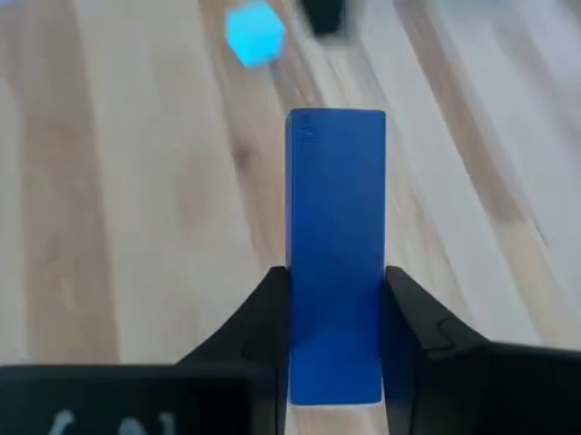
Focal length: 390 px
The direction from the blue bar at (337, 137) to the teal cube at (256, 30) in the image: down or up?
up

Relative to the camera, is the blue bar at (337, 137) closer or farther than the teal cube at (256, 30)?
closer

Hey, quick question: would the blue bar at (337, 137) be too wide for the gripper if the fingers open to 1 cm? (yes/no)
yes

